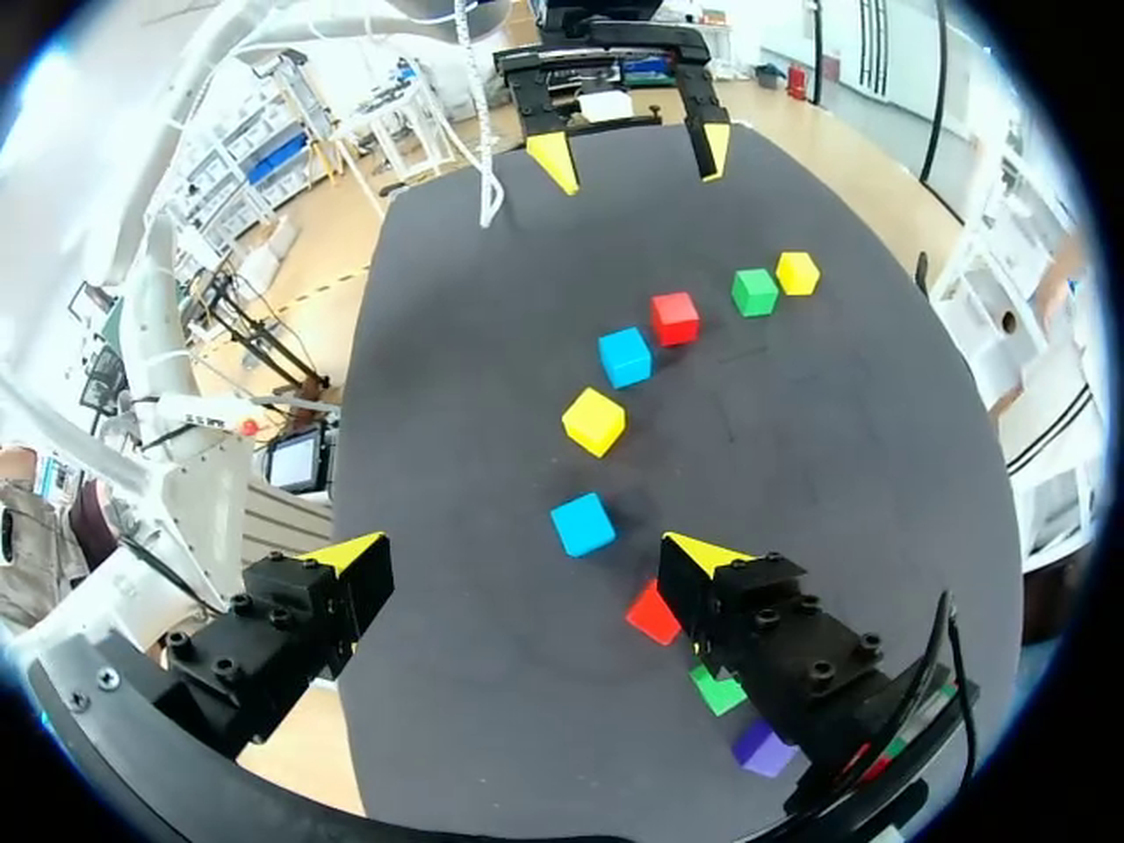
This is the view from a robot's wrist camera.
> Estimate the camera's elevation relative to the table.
24.9 centimeters.
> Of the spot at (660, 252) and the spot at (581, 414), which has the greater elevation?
The spot at (581, 414).
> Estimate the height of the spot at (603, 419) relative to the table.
3.0 centimeters.
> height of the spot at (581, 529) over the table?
2.9 centimeters.
